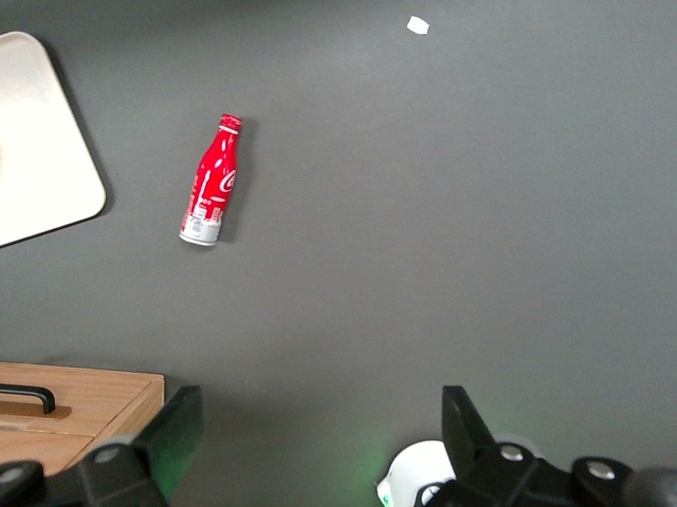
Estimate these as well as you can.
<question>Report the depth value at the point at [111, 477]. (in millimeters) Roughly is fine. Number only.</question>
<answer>88</answer>
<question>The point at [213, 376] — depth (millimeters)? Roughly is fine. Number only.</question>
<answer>669</answer>
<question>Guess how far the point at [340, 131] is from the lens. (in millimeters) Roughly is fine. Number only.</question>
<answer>607</answer>
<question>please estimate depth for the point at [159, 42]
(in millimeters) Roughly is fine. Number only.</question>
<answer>578</answer>
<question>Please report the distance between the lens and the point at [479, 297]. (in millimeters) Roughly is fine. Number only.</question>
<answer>658</answer>
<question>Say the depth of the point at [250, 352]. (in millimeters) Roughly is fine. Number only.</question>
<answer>664</answer>
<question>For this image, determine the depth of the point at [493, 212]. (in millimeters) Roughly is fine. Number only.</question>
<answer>635</answer>
